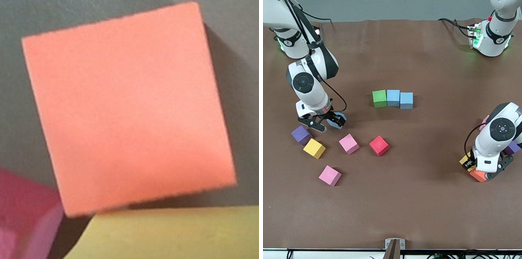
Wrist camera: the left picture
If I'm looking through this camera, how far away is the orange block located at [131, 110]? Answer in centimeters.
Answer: 16.9
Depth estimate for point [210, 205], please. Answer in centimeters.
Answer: 22.6
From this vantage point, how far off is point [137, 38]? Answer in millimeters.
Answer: 166
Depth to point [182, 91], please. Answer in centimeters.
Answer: 16.5
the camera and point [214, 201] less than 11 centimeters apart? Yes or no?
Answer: no
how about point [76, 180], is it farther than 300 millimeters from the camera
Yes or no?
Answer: no
